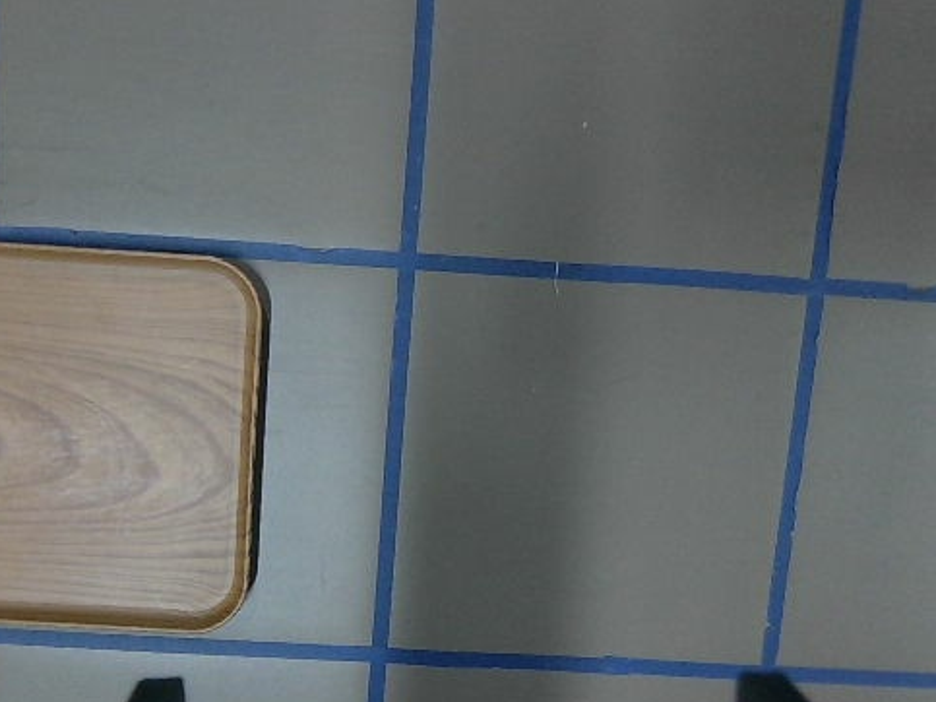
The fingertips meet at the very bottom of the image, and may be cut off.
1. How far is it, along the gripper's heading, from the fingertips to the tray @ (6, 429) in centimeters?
about 36.3 cm
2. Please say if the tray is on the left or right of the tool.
left
